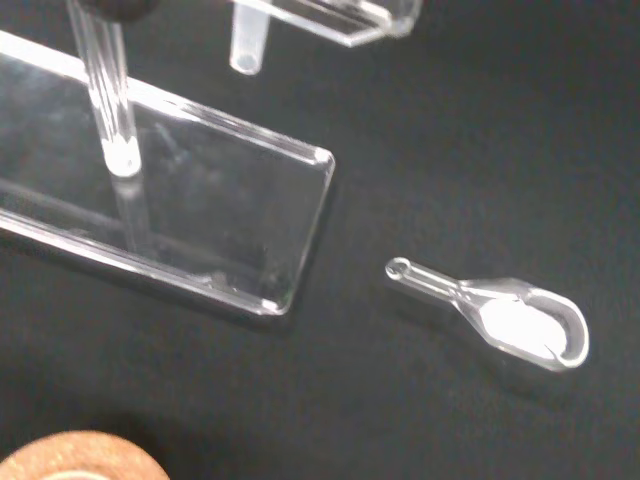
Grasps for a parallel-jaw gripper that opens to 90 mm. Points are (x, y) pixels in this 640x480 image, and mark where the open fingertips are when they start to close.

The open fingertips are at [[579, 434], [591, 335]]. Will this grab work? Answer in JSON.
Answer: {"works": false, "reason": "slips"}

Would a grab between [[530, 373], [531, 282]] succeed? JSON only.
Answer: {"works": true}

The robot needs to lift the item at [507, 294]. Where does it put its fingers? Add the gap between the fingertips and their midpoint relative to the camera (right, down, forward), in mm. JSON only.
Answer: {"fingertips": [[497, 360], [513, 267]], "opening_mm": 52, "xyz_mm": [93, 36, 313]}

